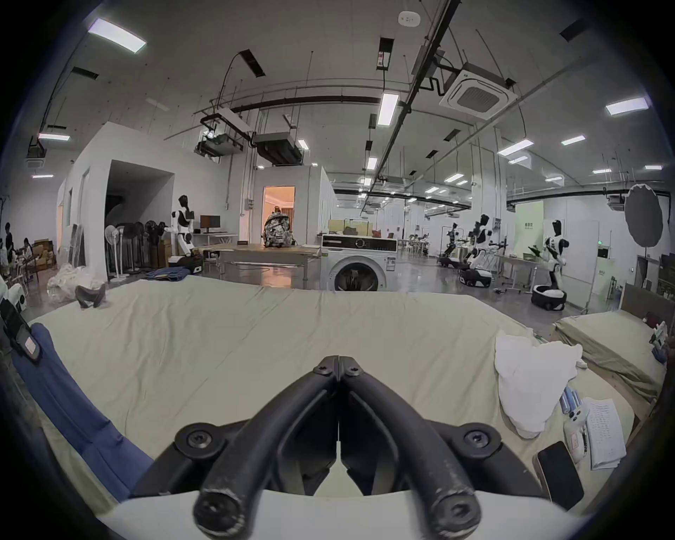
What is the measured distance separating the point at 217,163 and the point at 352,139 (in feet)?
17.165

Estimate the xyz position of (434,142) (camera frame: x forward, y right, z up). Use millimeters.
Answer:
(6744, 4103, 5410)

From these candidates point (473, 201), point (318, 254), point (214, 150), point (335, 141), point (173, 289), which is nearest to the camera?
point (173, 289)

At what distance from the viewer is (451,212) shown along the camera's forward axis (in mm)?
6737

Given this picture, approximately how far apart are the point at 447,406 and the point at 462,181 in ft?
28.265

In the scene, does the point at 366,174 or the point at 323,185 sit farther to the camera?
the point at 366,174

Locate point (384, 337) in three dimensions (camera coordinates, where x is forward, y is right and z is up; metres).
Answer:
(0.562, 0.138, -0.200)

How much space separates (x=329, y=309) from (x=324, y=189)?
692.3 cm

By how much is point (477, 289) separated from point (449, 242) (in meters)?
3.701

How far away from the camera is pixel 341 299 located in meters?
0.891

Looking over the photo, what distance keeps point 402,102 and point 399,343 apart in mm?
4549

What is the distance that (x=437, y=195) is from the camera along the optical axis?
23.667 feet

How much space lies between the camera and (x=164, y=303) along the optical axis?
610 mm

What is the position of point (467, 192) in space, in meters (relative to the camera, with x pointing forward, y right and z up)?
(6.777, 5.418, 3.232)

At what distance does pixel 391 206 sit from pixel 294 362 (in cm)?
782.3

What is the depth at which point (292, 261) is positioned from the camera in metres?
1.447

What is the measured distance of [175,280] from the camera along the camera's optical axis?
0.900m

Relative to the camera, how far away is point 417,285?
12.785ft

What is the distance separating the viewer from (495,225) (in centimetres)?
506.8

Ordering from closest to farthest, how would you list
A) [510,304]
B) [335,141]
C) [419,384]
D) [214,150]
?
[419,384] → [510,304] → [214,150] → [335,141]

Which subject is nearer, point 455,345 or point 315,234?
point 455,345

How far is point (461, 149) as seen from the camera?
18.277ft

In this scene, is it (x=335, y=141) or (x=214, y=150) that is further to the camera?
(x=335, y=141)
